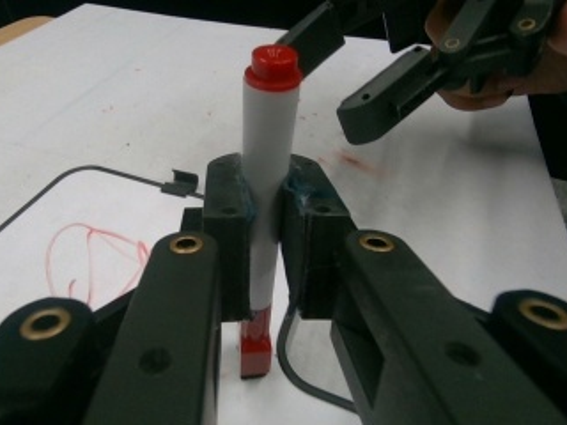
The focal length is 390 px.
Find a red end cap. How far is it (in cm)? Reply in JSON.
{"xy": [273, 75], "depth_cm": 7.9}
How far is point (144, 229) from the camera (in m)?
0.205
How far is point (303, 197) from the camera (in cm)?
8.8
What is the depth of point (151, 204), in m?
0.219
